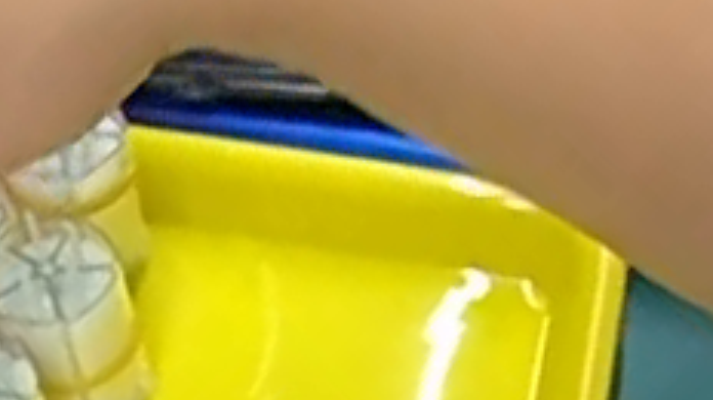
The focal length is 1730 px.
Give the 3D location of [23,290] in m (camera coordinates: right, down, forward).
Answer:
(-0.091, 0.025, 0.475)

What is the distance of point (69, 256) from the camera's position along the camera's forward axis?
1.592 ft

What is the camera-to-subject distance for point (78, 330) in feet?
1.573

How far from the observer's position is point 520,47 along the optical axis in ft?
1.296

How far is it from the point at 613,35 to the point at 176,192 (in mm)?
210

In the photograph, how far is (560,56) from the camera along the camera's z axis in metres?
0.398

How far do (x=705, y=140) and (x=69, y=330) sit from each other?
18.5 centimetres

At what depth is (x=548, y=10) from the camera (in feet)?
1.287

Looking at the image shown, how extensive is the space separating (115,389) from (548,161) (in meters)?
0.167

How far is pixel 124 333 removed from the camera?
1.630 ft

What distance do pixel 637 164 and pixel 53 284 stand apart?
0.173m

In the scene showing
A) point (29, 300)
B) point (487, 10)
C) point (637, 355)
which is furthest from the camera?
point (637, 355)

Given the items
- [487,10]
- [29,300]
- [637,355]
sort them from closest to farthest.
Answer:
[487,10], [29,300], [637,355]

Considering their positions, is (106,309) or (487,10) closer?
(487,10)

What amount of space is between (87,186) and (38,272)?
0.042 meters

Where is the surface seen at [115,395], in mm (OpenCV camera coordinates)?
(-71, 57, 509)

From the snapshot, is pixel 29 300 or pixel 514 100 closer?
pixel 514 100

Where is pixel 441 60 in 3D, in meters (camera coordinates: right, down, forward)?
(0.019, -0.032, 0.394)

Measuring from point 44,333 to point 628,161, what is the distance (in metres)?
0.171

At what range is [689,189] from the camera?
40.0 centimetres

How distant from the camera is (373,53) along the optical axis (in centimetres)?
39.4

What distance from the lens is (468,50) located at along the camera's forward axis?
0.392 metres

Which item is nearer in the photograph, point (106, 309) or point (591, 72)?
point (591, 72)
